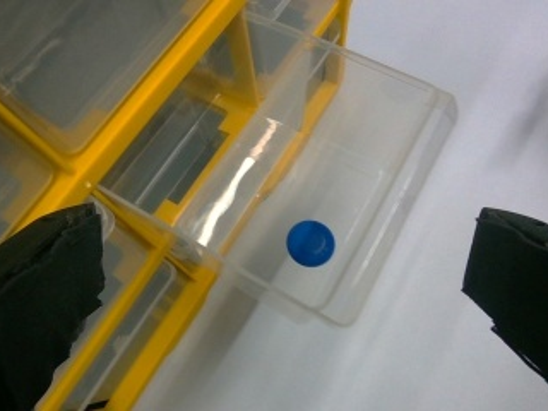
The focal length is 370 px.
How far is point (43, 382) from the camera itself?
64 millimetres

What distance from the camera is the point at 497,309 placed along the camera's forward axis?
3.30 inches

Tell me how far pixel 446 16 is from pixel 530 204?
243mm

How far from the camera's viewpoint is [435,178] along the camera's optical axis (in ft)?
1.20

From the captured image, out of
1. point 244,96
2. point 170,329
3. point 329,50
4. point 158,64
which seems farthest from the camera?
point 170,329

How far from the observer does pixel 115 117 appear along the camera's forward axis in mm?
153

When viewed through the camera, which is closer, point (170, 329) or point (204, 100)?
point (204, 100)

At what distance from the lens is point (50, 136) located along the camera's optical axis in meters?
0.13

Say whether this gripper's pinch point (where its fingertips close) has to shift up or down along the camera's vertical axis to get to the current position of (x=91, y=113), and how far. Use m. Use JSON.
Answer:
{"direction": "up", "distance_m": 0.044}

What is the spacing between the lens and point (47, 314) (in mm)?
65

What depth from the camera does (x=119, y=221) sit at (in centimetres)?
18.4

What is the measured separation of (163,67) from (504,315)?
153 mm

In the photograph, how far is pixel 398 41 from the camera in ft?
1.43

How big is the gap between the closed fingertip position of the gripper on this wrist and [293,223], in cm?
24.4

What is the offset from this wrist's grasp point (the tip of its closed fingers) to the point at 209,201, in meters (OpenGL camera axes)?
(-0.031, 0.010, -0.056)

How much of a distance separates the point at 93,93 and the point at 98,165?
28 millimetres

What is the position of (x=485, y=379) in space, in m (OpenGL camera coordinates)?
(0.163, -0.135, -0.297)

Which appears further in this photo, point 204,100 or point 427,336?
point 427,336

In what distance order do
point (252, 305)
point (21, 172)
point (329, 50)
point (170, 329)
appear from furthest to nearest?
point (252, 305), point (170, 329), point (329, 50), point (21, 172)

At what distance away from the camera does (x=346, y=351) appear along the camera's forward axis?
310 millimetres

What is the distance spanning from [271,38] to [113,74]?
0.09 meters

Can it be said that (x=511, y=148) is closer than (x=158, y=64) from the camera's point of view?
No

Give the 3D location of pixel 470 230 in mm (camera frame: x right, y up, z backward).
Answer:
(175, -22, -345)

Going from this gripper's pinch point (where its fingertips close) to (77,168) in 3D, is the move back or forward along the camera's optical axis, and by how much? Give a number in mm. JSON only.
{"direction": "forward", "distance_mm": 29}

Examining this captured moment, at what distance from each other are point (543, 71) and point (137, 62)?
0.43 m

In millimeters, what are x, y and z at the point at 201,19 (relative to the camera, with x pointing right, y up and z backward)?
(-34, 88, -173)

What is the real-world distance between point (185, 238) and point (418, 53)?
0.39m
